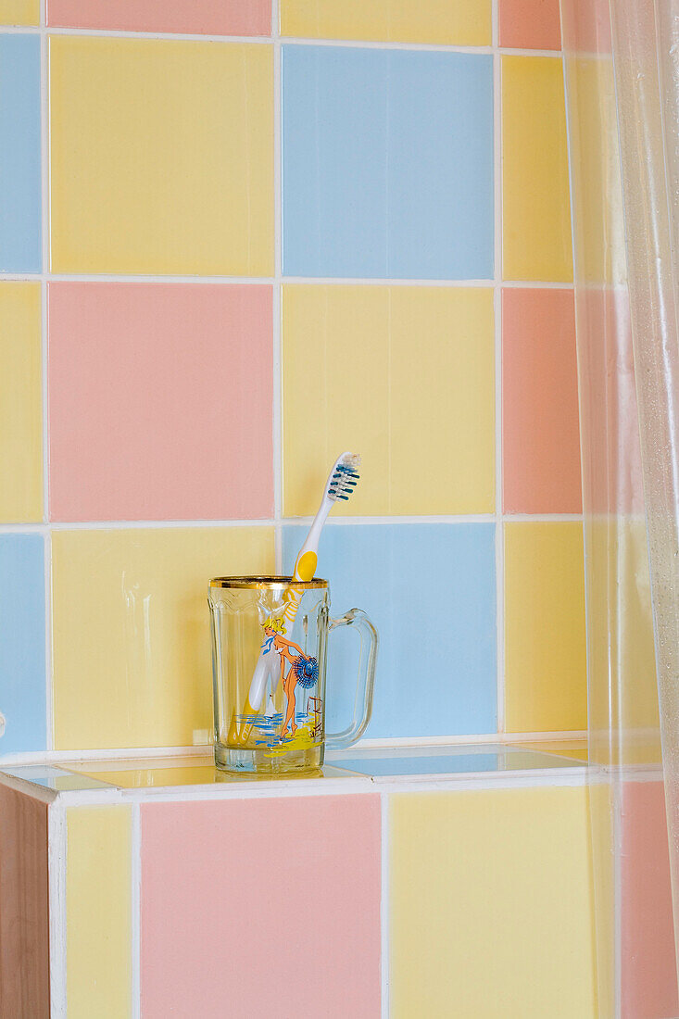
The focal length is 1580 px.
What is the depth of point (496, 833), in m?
0.907
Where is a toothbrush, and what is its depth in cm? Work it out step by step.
Location: (301, 571)
Edges: (235, 740), (352, 452)
Size in pixels = √((352 − 235)² + (740 − 452)²) = 311 px
True size ≈ 18.7 cm
Distance from the camera = focal length × true size / size in pixels = 1580 × 18.7 / 311 = 95.0 cm
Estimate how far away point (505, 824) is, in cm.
90.9
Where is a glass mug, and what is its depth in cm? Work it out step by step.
Location: (280, 673)
Edges: (275, 577), (283, 773)
Size in pixels = √((283 − 275)² + (773 − 577)²) = 196 px
True size ≈ 11.4 cm
Distance from the camera = focal length × true size / size in pixels = 1580 × 11.4 / 196 = 91.9 cm
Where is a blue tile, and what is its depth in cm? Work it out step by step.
Location: (386, 163)
Edges: (360, 49), (413, 277)
Size in pixels = √((413 − 360)² + (277 − 49)²) = 234 px
True size ≈ 15.3 cm
Distance from the camera = focal length × true size / size in pixels = 1580 × 15.3 / 234 = 103.3 cm
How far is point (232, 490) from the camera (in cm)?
101.0
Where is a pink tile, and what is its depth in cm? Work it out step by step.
Location: (160, 400)
Edges: (158, 284), (162, 519)
Size in pixels = √((162 − 158)² + (519 − 284)²) = 235 px
True size ≈ 14.9 cm
Distance from the camera = focal length × true size / size in pixels = 1580 × 14.9 / 235 = 100.2 cm
